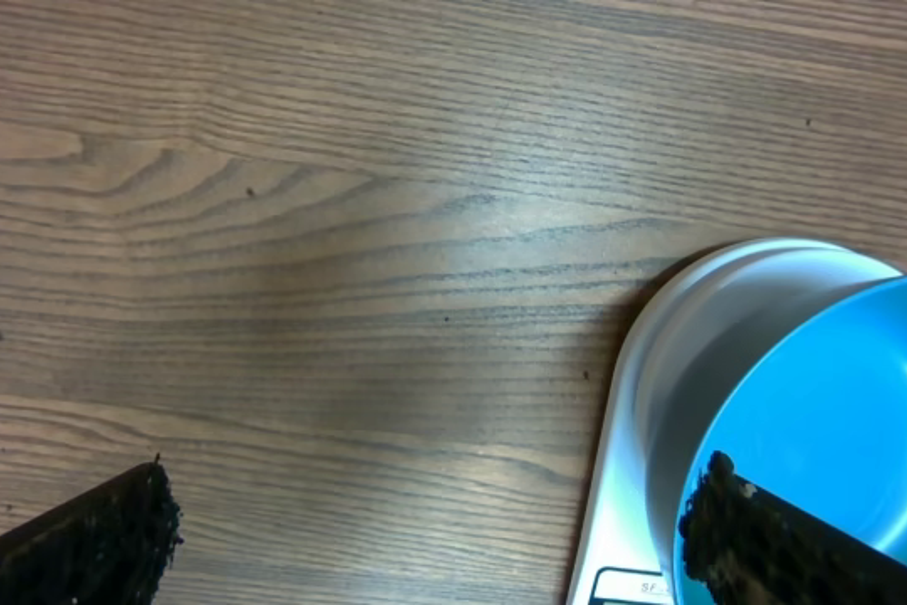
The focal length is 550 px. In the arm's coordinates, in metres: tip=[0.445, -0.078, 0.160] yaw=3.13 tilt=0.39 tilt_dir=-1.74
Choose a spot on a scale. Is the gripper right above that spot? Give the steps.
Scale: at (765, 283)
Going straight down, the gripper lands at: (419, 349)
Error right in the picture ≈ 0.133 m
Error up in the picture ≈ 0.035 m
Picture right, in the arm's axes = (cos(yaw), sin(yaw)) = (cos(3.13), sin(3.13)) = (-1.000, 0.012)
Picture up, in the arm's axes = (-sin(yaw), cos(yaw)) = (-0.012, -1.000)
Move = error right × picture right + error up × picture up = 0.133 × (-1.000, 0.012) + 0.035 × (-0.012, -1.000) = (-0.133, -0.033) m
Target = tip + move = (0.445, -0.078) + (-0.133, -0.033) = (0.312, -0.111) m
Distance to move = √((-0.133)² + (-0.033)²) = 0.137 m
Lined up (within 0.02 m)? 0.137 ≥ 0.02, so no
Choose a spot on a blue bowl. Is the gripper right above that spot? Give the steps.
Blue bowl: at (847, 422)
Going straight down, the gripper lands at: (419, 349)
Error right in the picture ≈ 0.181 m
Error up in the picture ≈ -0.024 m
Picture right, in the arm's axes = (cos(yaw), sin(yaw)) = (cos(3.13), sin(3.13)) = (-1.000, 0.012)
Picture up, in the arm's axes = (-sin(yaw), cos(yaw)) = (-0.012, -1.000)
Move = error right × picture right + error up × picture up = 0.181 × (-1.000, 0.012) + (-0.024) × (-0.012, -1.000) = (-0.181, 0.026) m
Target = tip + move = (0.445, -0.078) + (-0.181, 0.026) = (0.264, -0.052) m
Distance to move = √((-0.181)² + 0.026²) = 0.183 m
Lined up (within 0.02 m)? 0.183 ≥ 0.02, so no
